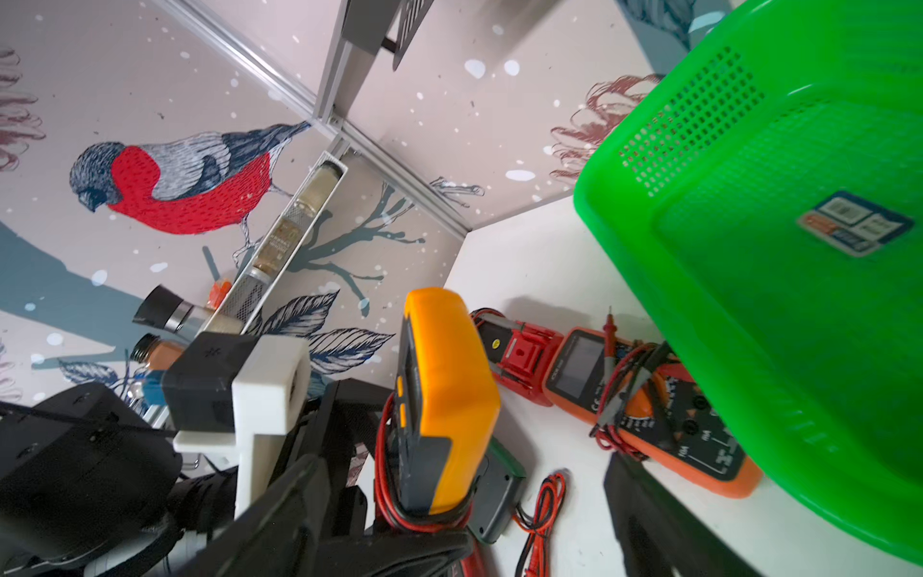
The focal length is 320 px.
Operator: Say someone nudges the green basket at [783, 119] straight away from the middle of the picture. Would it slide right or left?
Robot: right
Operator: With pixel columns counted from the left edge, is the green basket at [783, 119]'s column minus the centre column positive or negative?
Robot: positive
